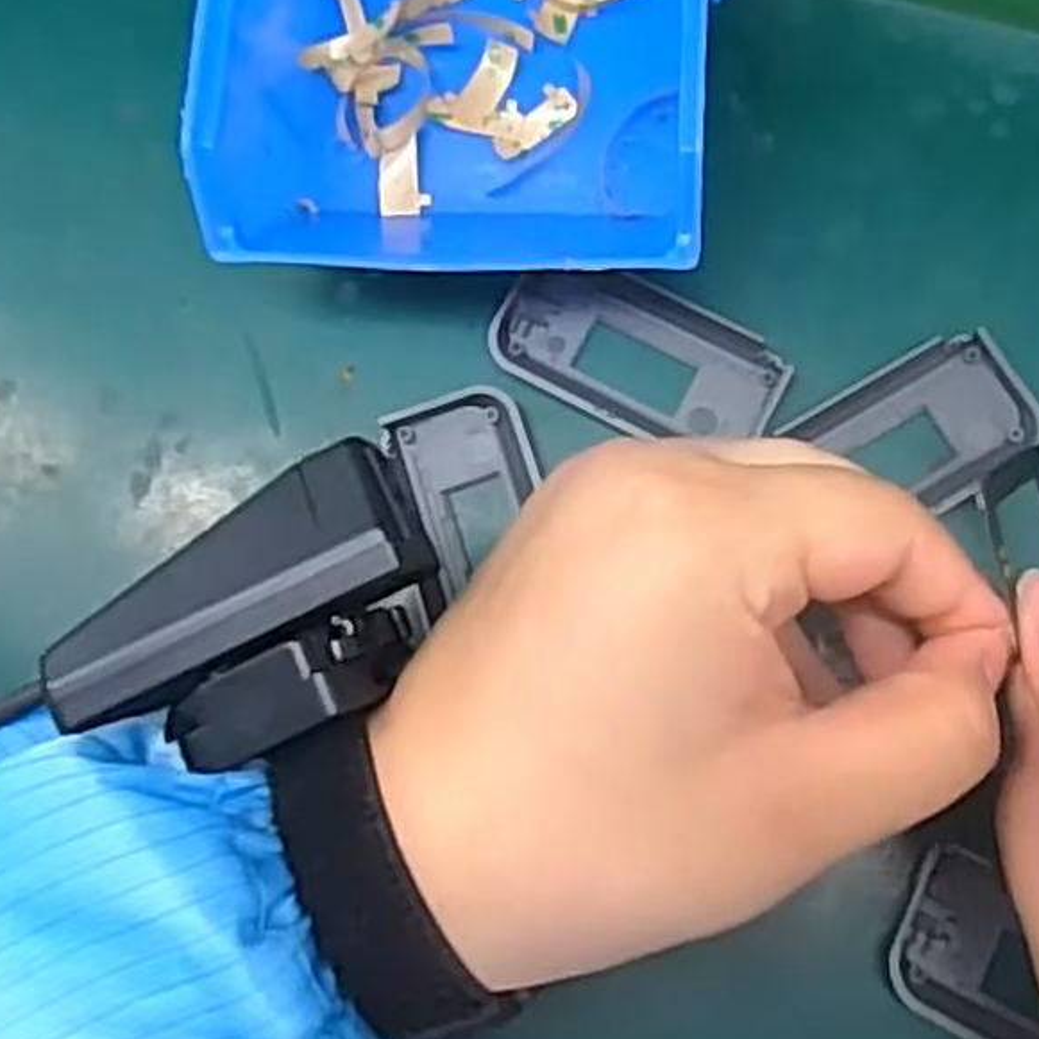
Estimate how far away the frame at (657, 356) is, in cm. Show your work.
Edge pixels: (505, 293), (770, 424)
Actual size: about 7.8 cm
Size in the image = sqrt((770 - 505)^2 + (424 - 293)^2) = 296 px
Focal length: about 1250 px
Depth = focal length * actual size / size in the image = 1250 * 7.8 / 296 = 32.9 cm
